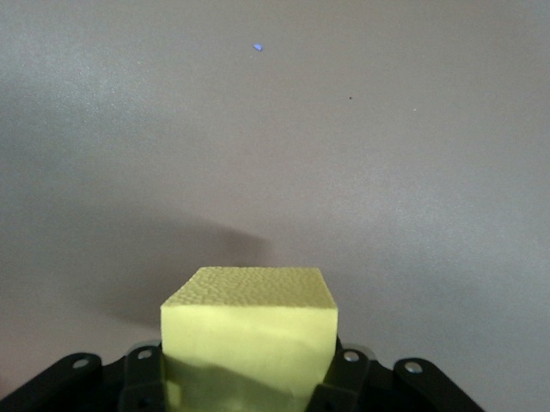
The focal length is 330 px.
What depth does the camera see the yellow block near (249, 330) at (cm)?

The depth is 11.3 centimetres.

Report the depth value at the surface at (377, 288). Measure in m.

0.230 metres or so.

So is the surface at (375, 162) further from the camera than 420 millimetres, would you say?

Nope.

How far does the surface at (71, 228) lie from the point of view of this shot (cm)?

It's about 20.7 centimetres away.

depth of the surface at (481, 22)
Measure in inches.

I'd say 8.5 inches.

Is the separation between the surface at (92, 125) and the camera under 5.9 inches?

Nope.

